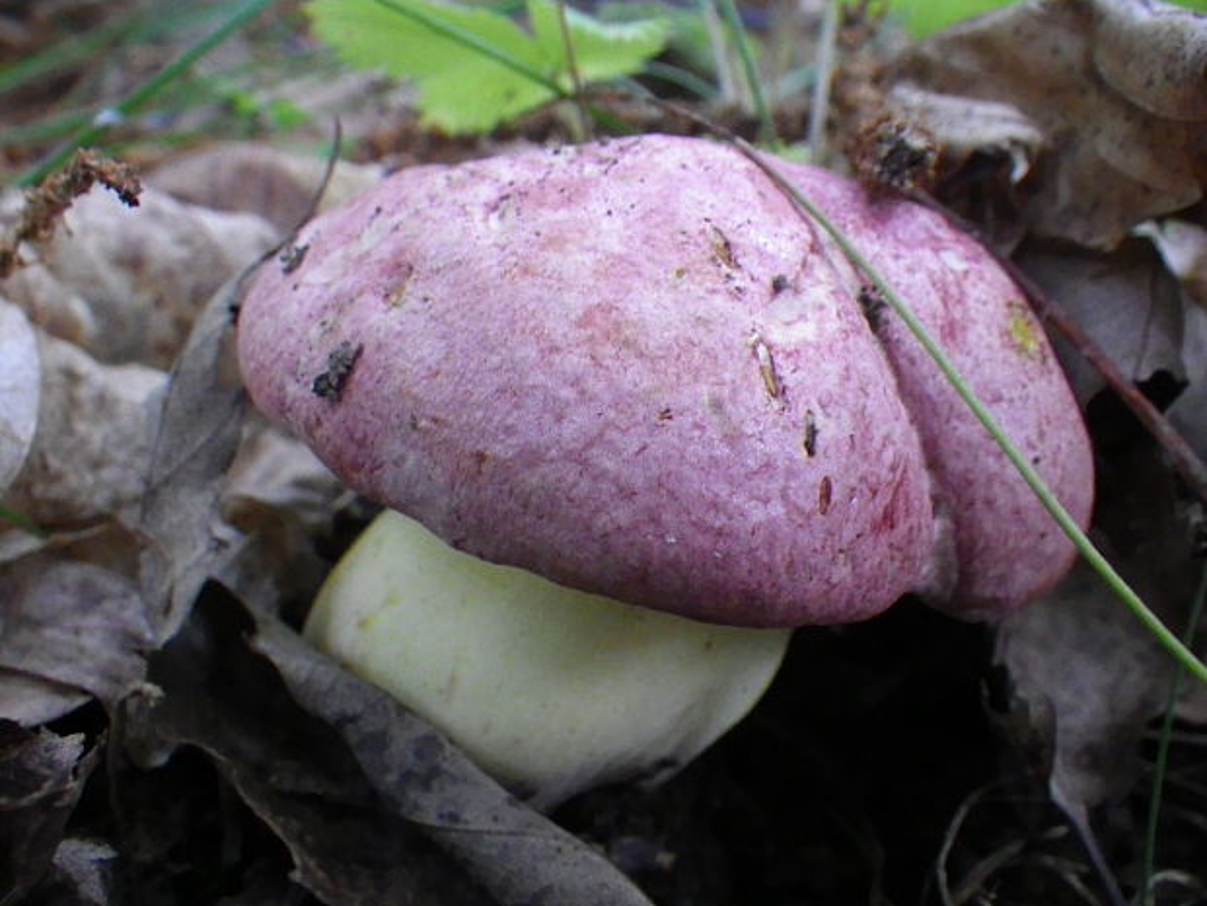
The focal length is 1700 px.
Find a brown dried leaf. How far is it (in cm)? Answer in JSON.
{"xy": [1102, 640], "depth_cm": 22.4}
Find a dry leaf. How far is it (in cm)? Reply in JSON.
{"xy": [191, 468], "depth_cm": 21.4}
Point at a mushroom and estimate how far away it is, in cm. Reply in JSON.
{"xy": [666, 394], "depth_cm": 17.2}
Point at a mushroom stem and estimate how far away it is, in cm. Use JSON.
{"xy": [536, 663], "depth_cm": 19.8}
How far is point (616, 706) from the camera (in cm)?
20.0
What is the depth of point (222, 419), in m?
0.215
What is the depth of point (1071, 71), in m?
0.230
